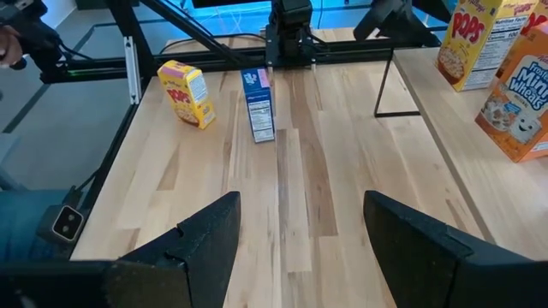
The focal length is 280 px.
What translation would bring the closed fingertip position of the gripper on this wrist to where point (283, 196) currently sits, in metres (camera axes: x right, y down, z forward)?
(-0.003, 0.052, 0.355)

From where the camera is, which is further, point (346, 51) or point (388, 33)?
point (346, 51)

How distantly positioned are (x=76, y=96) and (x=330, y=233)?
7.827 ft

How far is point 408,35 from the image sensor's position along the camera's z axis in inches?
15.01

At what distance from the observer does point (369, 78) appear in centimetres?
65.7

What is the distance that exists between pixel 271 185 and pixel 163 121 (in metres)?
0.30

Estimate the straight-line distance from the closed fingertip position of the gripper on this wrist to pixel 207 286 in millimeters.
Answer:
50

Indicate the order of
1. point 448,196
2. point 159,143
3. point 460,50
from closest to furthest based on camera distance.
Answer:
point 460,50
point 448,196
point 159,143

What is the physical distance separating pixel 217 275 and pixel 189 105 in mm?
498

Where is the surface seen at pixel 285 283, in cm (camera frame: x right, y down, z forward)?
(0.9, 17.5, 37.5)

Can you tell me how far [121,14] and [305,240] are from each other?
60.1 centimetres

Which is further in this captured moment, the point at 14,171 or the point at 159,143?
the point at 14,171

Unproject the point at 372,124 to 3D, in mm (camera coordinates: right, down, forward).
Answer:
(187, -60, 560)

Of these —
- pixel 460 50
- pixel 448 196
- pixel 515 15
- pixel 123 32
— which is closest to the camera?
pixel 515 15

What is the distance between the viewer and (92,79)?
2.375 ft

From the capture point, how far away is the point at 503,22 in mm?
301

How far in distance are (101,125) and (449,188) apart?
203.9 cm

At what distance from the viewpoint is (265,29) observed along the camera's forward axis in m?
0.81

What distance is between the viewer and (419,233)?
70 mm

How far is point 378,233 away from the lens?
9.3cm

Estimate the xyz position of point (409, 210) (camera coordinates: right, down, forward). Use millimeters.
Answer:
(41, 18, 86)

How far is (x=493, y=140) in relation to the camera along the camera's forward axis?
1.062 ft

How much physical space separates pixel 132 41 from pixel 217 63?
19.6 cm

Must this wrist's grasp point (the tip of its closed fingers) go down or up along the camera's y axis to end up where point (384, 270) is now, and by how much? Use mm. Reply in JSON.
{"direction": "down", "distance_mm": 19}

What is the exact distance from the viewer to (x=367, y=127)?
554 mm

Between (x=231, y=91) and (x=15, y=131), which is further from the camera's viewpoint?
(x=15, y=131)

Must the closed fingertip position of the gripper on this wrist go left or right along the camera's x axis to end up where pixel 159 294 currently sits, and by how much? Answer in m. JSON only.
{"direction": "left", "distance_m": 0.032}
